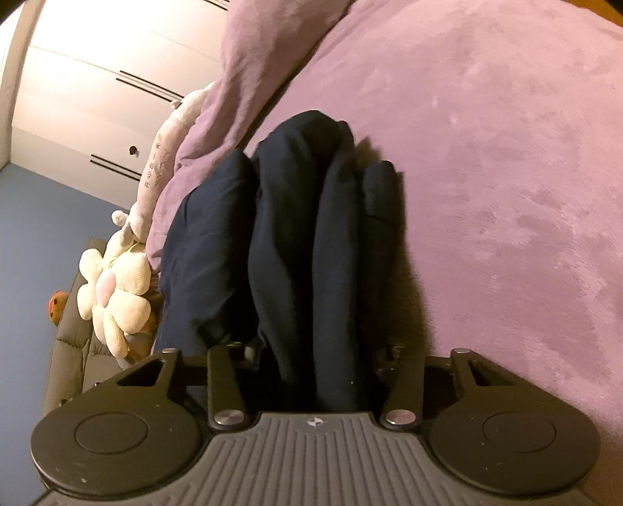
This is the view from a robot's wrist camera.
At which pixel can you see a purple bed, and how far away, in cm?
[506, 175], 11 cm
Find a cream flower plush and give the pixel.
[113, 296]
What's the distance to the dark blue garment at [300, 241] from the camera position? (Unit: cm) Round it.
14 cm.
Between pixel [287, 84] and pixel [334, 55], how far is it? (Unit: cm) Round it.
17 cm.
